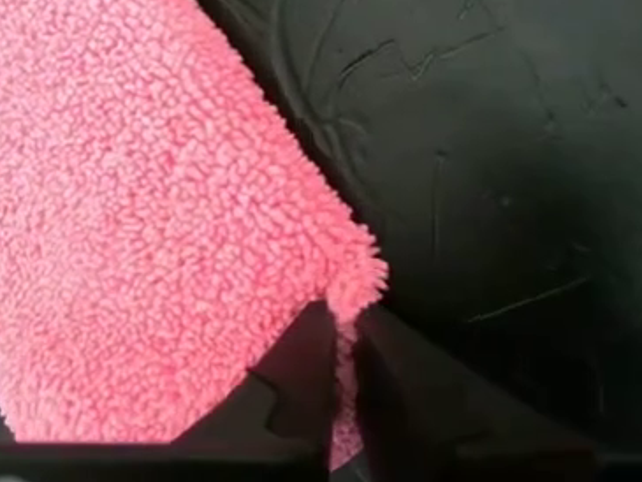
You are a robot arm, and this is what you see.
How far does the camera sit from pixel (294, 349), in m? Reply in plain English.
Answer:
The estimated depth of pixel (294, 349) from the camera is 0.081 m.
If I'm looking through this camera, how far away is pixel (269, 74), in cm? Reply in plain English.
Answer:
The estimated depth of pixel (269, 74) from the camera is 10.8 cm.
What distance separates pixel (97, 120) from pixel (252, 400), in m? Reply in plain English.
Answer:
Straight-line distance, pixel (97, 120) to pixel (252, 400): 0.079 m.
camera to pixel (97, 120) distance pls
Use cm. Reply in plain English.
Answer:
Pixel (97, 120) has a depth from the camera of 11.8 cm.
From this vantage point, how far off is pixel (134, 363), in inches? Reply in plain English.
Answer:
From the viewpoint of this photo, pixel (134, 363) is 4.7 in away.
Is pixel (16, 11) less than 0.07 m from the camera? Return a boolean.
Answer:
false
